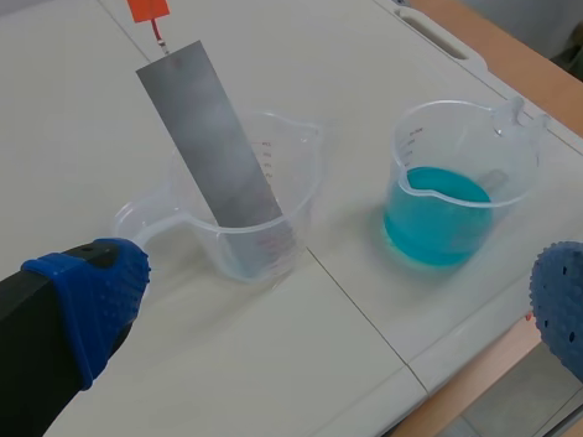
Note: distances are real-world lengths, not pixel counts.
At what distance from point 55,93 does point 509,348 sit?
54.6 centimetres

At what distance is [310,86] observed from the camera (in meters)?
0.472

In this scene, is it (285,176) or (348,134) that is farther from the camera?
(348,134)

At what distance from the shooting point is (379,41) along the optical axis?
1.691 feet

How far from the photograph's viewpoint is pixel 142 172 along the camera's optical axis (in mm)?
404

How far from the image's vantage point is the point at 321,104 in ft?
1.500

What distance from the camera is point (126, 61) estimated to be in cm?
48.6

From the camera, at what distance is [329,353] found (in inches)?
12.39

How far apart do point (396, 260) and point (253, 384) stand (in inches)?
5.41

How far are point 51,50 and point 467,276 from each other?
44.6 cm

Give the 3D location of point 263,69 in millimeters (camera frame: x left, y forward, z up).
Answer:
(28, 484, 145)

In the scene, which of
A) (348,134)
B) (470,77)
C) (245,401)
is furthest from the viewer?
(470,77)

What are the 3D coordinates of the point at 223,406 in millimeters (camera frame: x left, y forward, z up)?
(42, 292, -116)

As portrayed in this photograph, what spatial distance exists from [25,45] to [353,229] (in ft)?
1.262

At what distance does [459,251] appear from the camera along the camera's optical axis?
339 mm

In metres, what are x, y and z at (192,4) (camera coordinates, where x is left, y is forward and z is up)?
(0.109, 0.546, 0.235)

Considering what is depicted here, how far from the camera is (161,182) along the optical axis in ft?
1.304

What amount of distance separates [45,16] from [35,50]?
0.188 ft

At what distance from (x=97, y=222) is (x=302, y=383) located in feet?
0.650

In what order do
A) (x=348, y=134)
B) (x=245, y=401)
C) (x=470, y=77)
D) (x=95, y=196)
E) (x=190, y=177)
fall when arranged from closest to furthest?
(x=245, y=401)
(x=190, y=177)
(x=95, y=196)
(x=348, y=134)
(x=470, y=77)

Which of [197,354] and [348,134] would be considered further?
[348,134]

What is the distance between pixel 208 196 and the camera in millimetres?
320

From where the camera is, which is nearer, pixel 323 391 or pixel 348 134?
pixel 323 391
